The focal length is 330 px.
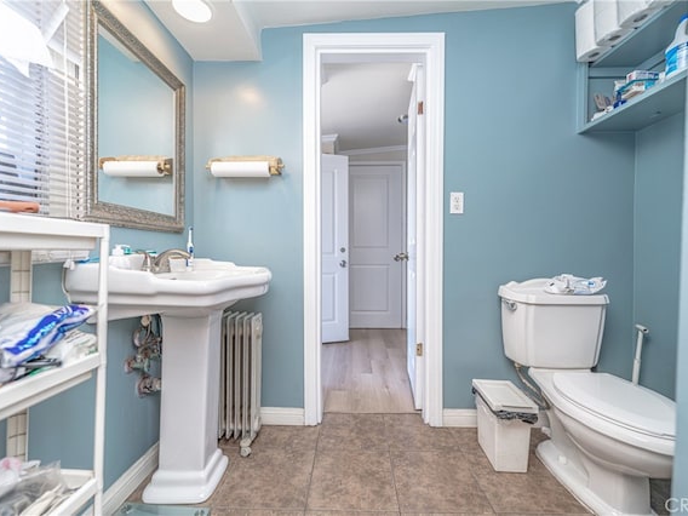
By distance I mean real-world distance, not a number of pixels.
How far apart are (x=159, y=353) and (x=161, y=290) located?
63 centimetres

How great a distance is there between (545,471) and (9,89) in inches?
87.8

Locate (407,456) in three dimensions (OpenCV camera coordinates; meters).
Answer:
(0.29, 0.91, 1.50)

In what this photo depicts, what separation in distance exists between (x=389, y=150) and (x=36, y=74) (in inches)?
137

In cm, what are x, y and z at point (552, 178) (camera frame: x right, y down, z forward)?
(109, -41, 168)

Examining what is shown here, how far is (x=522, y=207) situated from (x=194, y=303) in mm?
1603

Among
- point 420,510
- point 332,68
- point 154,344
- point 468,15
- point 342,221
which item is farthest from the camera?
point 342,221

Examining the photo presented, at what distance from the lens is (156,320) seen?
144cm

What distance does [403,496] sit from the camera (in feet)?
4.10

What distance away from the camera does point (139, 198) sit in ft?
4.47

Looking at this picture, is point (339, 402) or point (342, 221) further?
point (342, 221)

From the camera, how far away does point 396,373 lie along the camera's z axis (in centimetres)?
253

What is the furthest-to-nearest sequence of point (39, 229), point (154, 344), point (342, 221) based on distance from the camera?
point (342, 221) > point (154, 344) > point (39, 229)

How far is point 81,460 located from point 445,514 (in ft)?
4.03

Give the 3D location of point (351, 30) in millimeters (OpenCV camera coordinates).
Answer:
(44, -1191, 1721)

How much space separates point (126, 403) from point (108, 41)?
1332mm

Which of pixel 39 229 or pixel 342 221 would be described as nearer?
pixel 39 229

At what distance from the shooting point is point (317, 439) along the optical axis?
164 centimetres

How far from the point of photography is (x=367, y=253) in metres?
4.04

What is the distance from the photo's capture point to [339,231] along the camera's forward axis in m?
3.36

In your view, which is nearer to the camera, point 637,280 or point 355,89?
point 637,280

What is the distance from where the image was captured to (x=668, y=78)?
117cm

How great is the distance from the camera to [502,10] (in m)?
1.68
